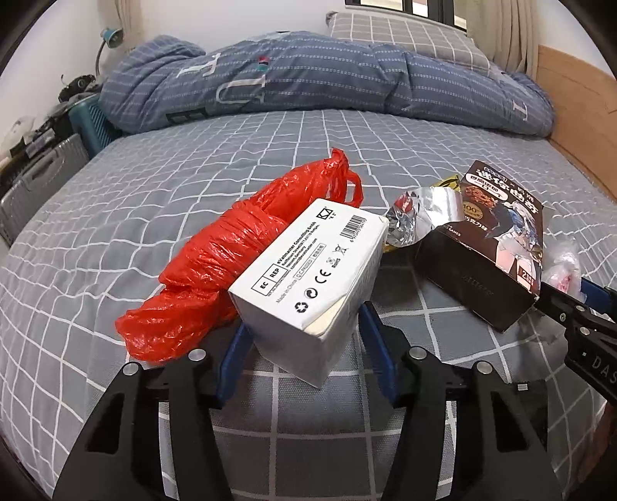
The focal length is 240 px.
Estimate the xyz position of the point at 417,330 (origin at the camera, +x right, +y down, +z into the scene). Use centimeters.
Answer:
(6.9, 4.8, 13.0)

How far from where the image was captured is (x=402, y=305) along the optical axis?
143mm

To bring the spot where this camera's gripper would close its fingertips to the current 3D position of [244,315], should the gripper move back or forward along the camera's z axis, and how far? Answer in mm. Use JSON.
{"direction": "back", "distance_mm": 40}

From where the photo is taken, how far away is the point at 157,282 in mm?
159

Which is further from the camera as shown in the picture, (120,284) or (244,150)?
(244,150)

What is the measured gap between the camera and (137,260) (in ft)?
0.584

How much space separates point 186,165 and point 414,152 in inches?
14.90

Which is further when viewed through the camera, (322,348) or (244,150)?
(244,150)

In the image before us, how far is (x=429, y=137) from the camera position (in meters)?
0.432

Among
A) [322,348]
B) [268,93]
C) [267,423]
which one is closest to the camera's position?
[322,348]

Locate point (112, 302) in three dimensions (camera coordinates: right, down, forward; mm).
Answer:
(-154, 39, 140)

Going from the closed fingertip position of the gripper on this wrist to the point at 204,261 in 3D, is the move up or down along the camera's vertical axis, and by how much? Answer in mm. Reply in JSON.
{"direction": "up", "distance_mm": 31}

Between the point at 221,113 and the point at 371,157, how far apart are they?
0.518 m

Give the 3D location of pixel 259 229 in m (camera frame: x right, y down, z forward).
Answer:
(-0.023, -0.012, 0.119)

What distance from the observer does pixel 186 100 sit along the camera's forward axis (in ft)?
1.774

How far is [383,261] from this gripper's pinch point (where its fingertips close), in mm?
74

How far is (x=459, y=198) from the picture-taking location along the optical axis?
9.8 cm

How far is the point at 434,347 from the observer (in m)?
0.121

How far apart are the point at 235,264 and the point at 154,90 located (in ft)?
2.771

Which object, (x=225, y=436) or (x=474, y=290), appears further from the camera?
(x=474, y=290)

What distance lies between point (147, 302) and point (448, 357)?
0.173m

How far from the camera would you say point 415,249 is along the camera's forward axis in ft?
0.506

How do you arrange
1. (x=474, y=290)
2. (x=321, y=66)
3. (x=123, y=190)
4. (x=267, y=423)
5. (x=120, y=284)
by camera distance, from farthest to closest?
1. (x=321, y=66)
2. (x=123, y=190)
3. (x=120, y=284)
4. (x=474, y=290)
5. (x=267, y=423)

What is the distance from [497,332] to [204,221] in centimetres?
26.0

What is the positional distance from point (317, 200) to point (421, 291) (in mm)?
95

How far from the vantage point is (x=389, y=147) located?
360 millimetres

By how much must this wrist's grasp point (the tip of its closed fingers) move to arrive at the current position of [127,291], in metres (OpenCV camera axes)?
(-0.143, -0.004, 0.019)
